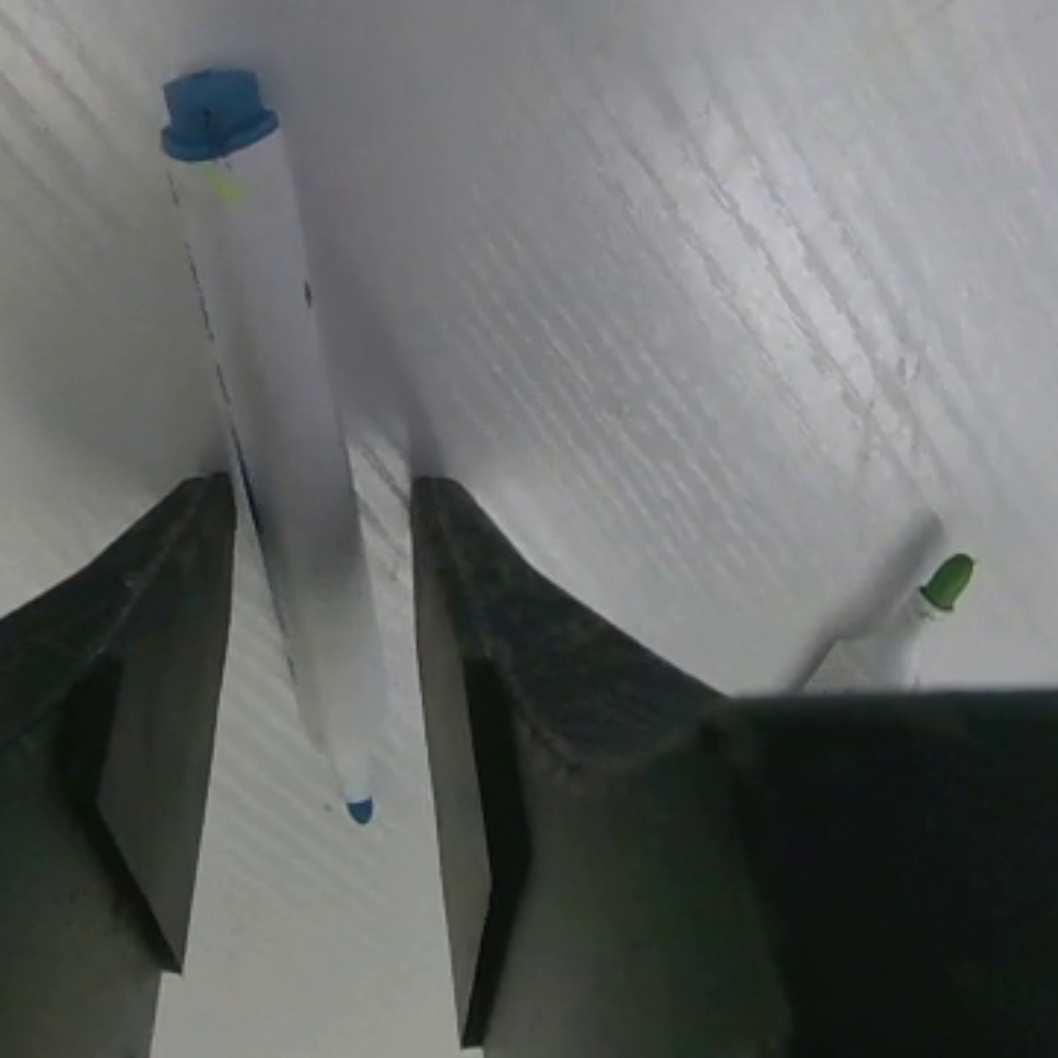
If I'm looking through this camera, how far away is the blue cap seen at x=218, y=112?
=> Around 12.2 centimetres
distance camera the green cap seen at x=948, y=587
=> Around 14.7 centimetres
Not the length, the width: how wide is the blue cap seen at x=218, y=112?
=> Around 1.1 centimetres
